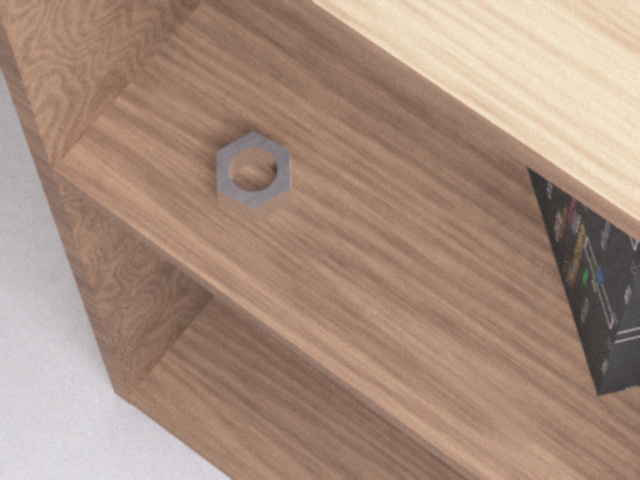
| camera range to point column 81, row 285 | 875 mm. |
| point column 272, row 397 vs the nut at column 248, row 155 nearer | The nut at column 248, row 155. |
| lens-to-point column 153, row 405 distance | 999 mm. |
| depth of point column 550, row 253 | 743 mm. |
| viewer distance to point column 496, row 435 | 719 mm. |
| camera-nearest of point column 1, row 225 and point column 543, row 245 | Point column 543, row 245. |
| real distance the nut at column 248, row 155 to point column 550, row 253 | 111 mm. |
